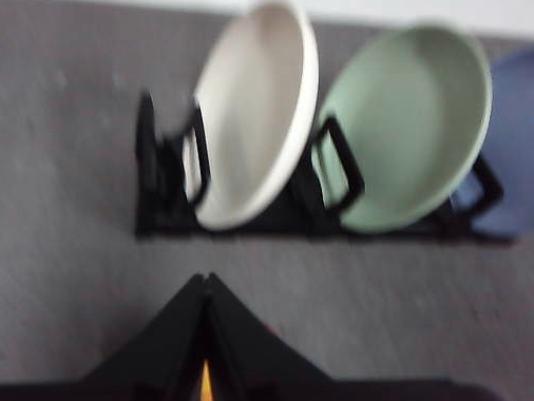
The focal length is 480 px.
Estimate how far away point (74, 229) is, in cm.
42.7
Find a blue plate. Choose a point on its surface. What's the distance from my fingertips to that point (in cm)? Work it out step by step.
Where the fingertips would meet: at (207, 307), depth ≈ 12.3 cm
Blue plate: at (509, 141), depth ≈ 48.1 cm
Forward = object depth − fingertip depth = 48.1 − 12.3 = 35.8 cm
Right of the fingertips ≈ 30.4 cm
Down from the fingertips ≈ -8.0 cm
Total distance = √(forward² + right² + down²) = √(35.8² + 30.4² + (-8.0)²) = 47.6 cm
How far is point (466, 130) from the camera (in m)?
0.366
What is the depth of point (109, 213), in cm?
44.5
